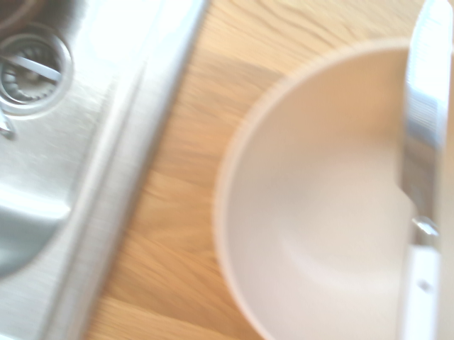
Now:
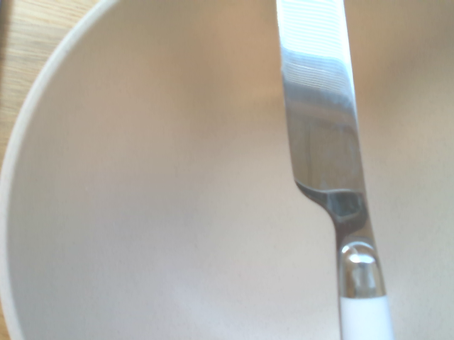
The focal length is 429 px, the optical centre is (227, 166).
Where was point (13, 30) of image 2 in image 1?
[197, 55]
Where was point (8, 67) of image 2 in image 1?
[188, 77]
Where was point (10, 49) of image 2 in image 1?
[191, 66]
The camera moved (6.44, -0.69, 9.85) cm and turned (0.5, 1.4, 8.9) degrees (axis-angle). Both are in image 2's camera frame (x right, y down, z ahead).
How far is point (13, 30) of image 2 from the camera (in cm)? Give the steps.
In image 1: (197, 55)
Lens distortion: small
Corrected for the turn = (197, 55) rotated by (-0.5, -1.4, -8.9) degrees = (170, 65)
Parallax in x = 170 − 13 = 157 px
Pixels from centre = 170 − 227 = -57 px
Depth = (focal length × move right − pixels from centre × move ahead) ÷ parallax = (429 × 6.44 − (-57) × 9.85) ÷ 157 = (2762.76 − (-561.45)) ÷ 157 = 3324.21 ÷ 157 = 21.2 cm
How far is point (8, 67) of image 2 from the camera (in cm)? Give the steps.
In image 1: (188, 77)
Lens distortion: small
Corrected for the turn = (188, 77) rotated by (-0.5, -1.4, -8.9) degrees = (164, 89)
Parallax in x = 164 − 8 = 156 px
Pixels from centre = 164 − 227 = -63 px
Depth = (focal length × move right − pixels from centre × move ahead) ÷ parallax = (429 × 6.44 − (-63) × 9.85) ÷ 156 = (2762.76 − (-620.55)) ÷ 156 = 3383.31 ÷ 156 = 21.7 cm
